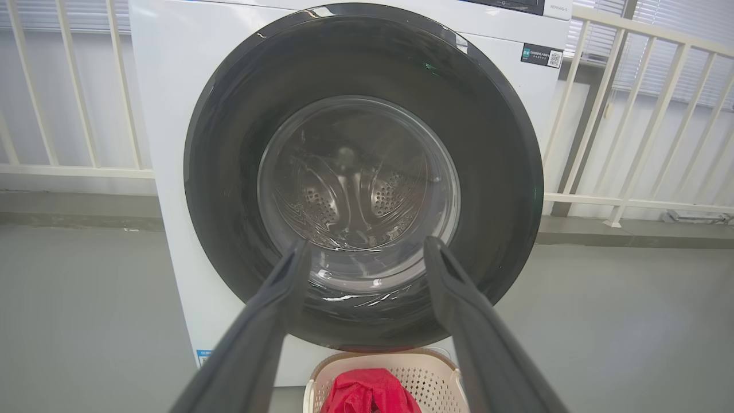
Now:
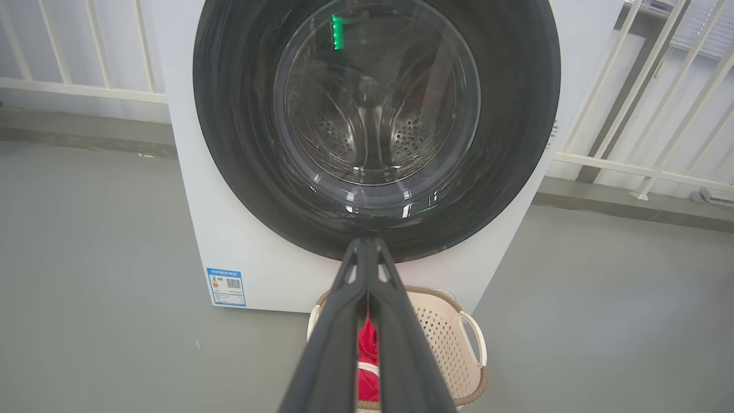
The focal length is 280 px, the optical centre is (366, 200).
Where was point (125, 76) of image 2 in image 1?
[112, 155]
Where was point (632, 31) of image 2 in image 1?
[576, 80]
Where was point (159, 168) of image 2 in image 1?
[145, 242]
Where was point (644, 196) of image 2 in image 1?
[617, 224]
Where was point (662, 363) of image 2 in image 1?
[659, 395]
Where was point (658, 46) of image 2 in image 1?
[602, 91]
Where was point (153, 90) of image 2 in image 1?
[140, 166]
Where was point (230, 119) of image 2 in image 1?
[220, 211]
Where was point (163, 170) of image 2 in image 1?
[150, 243]
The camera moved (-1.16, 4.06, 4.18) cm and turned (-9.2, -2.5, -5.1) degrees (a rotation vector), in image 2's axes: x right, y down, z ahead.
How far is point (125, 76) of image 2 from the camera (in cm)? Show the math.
Same point in image 1: (112, 155)
Lens distortion: too large to triangulate
Depth ≈ 112.9 cm
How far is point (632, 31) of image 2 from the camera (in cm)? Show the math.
Same point in image 1: (576, 80)
Lens distortion: too large to triangulate
Depth ≈ 114.6 cm
